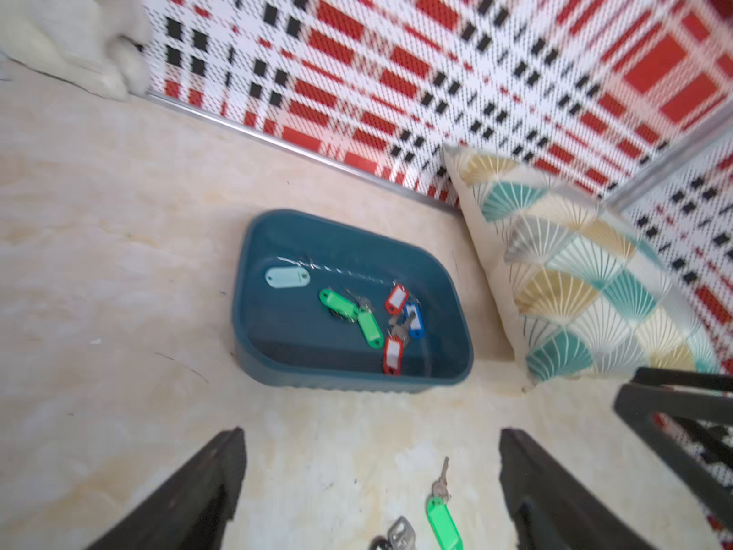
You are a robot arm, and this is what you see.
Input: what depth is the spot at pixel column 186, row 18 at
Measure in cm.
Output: 40.4cm
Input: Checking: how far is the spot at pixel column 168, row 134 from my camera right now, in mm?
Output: 391mm
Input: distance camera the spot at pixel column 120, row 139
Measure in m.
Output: 0.355m
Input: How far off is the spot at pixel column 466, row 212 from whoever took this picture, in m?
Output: 0.548m
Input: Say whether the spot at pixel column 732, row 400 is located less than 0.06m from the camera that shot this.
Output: no
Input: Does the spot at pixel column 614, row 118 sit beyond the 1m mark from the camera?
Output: no
